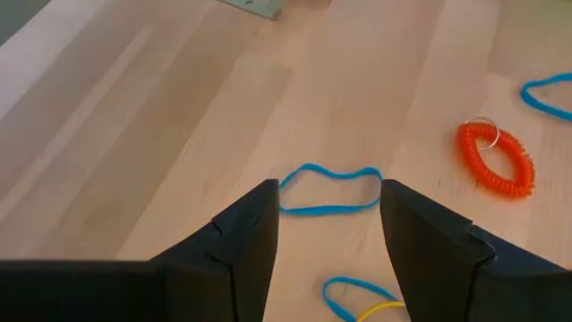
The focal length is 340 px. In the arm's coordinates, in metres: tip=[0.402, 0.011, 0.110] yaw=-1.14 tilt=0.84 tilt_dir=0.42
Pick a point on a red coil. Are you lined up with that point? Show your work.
Red coil: at (515, 188)
Where the gripper would land if lowered vertically: (313, 255)
Gap right in the image: about 0.136 m
Gap up in the image: about 0.040 m
Image right, in the arm's axes = (cos(yaw), sin(yaw)) = (cos(-1.14), sin(-1.14)) = (0.418, -0.909)
Image up, in the arm's axes = (-sin(yaw), cos(yaw)) = (0.909, 0.418)
Move = gap right * image right + gap up * image up = 0.136 * (0.418, -0.909) + 0.040 * (0.909, 0.418) = (0.093, -0.107) m
Goal = tip + move = (0.402, 0.011) + (0.093, -0.107) = (0.495, -0.096) m
Length of the move = sqrt(0.093^2 + (-0.107)^2) = 0.142 m
Lined up (within 0.02 m)? 0.142 >= 0.02, so no
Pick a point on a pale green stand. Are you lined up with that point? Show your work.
Pale green stand: at (265, 7)
Where the gripper would land if lowered vertically: (313, 255)
Gap right in the image: about -0.039 m
Gap up in the image: about 0.208 m
Image right, in the arm's axes = (cos(yaw), sin(yaw)) = (cos(-1.14), sin(-1.14)) = (0.418, -0.909)
Image up, in the arm's axes = (-sin(yaw), cos(yaw)) = (0.909, 0.418)
Move = gap right * image right + gap up * image up = -0.039 * (0.418, -0.909) + 0.208 * (0.909, 0.418) = (0.173, 0.122) m
Goal = tip + move = (0.402, 0.011) + (0.173, 0.122) = (0.575, 0.133) m
Length of the move = sqrt(0.173^2 + 0.122^2) = 0.212 m
Lined up (within 0.02 m)? 0.212 >= 0.02, so no
